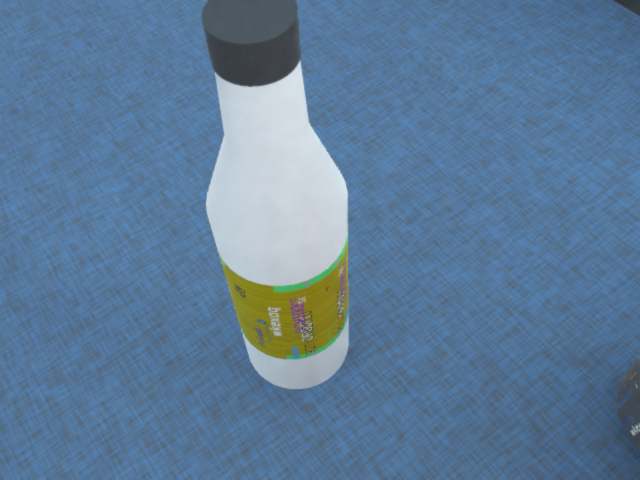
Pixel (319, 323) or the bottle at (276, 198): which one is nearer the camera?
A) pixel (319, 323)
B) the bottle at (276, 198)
B) the bottle at (276, 198)
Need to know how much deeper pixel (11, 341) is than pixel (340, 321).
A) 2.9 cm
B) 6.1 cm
B) 6.1 cm
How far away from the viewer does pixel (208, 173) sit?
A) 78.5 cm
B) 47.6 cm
B) 47.6 cm
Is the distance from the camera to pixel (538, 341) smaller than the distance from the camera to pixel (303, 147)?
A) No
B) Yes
A) No
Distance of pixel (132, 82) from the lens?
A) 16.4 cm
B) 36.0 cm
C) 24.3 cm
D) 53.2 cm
D) 53.2 cm
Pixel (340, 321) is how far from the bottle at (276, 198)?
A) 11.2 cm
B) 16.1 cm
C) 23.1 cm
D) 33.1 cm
A) 11.2 cm
